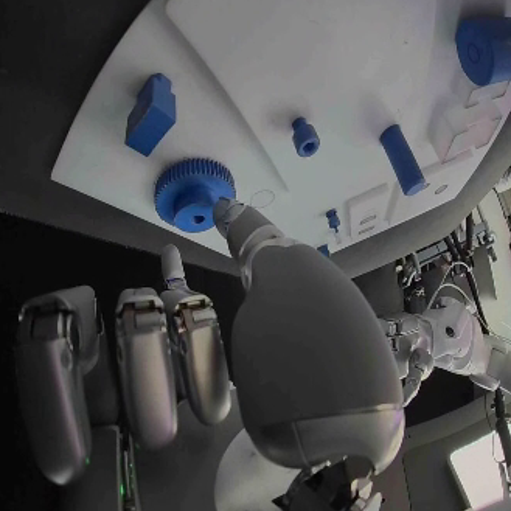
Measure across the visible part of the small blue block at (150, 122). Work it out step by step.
Actual size ≈ 3.0 cm
Opposite edges: (138, 153), (167, 79)
Size in the image = √((167 - 138)² + (153 - 79)²) = 79 px
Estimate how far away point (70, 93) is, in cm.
7.0
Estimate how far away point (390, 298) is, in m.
1.173
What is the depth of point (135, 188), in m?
0.132
